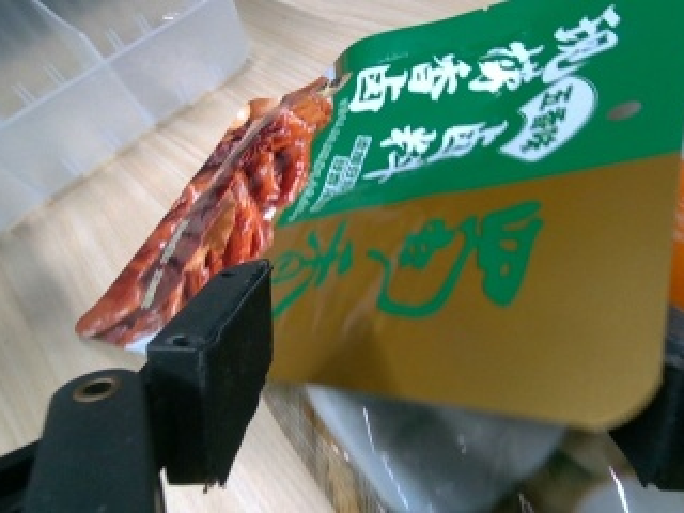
- What is the depth value of the spot at 159,197?
- About 26.0 cm
- Can you tell how much farther the camera is from the spot at 336,332 than from the spot at 97,407?
- About 6.5 cm
- How far is the spot at 97,407 located from the spot at 189,135?
- About 25.0 cm
- Along the viewing direction, how far away is the spot at 246,92?
- About 29.7 cm
- Tell me the depth offset from the spot at 206,321 to the spot at 189,135.
- About 21.2 cm
